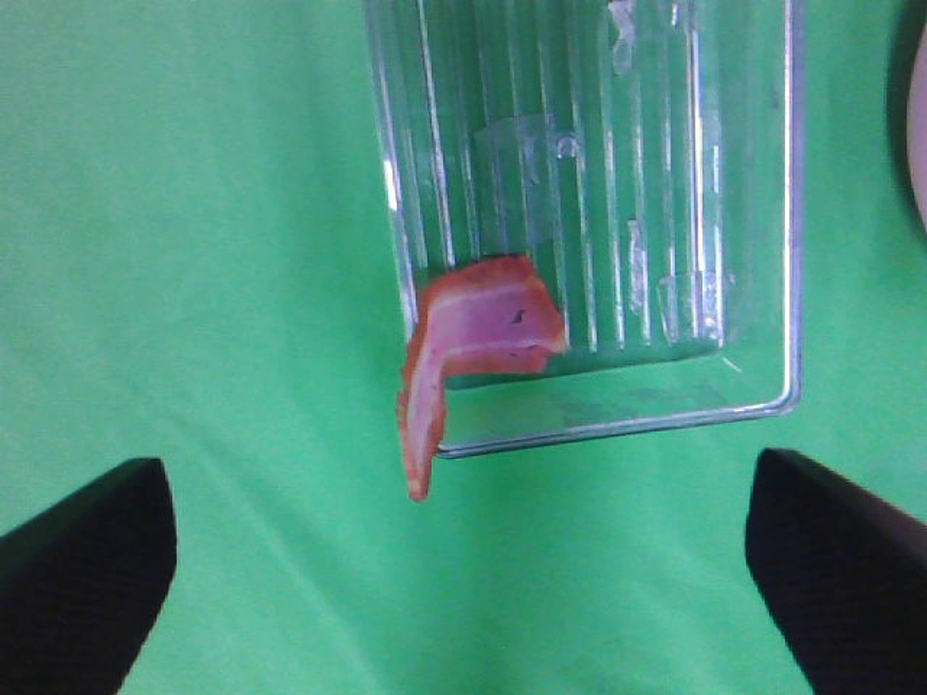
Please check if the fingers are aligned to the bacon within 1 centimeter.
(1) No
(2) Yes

(1)

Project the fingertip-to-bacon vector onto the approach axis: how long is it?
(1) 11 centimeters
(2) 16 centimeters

(2)

